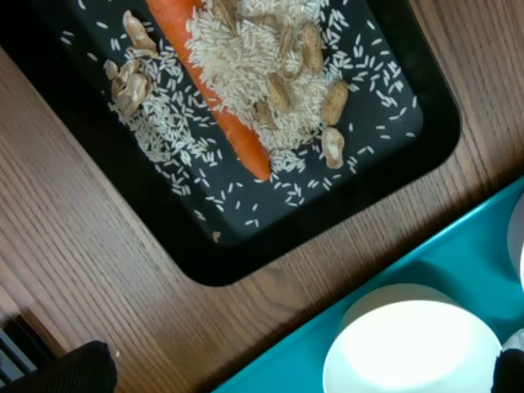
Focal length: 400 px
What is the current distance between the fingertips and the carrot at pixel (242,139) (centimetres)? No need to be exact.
About 17 centimetres
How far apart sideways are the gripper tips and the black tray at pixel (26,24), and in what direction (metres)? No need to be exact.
0.16 metres left
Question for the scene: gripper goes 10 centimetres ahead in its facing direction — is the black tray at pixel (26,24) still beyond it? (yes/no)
Yes
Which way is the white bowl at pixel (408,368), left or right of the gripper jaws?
Right
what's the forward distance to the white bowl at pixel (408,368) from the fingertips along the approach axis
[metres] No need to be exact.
About 0.16 metres
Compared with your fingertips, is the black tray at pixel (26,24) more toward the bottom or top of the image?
Top
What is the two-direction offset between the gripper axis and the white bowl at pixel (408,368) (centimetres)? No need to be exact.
8 centimetres right, then 16 centimetres down
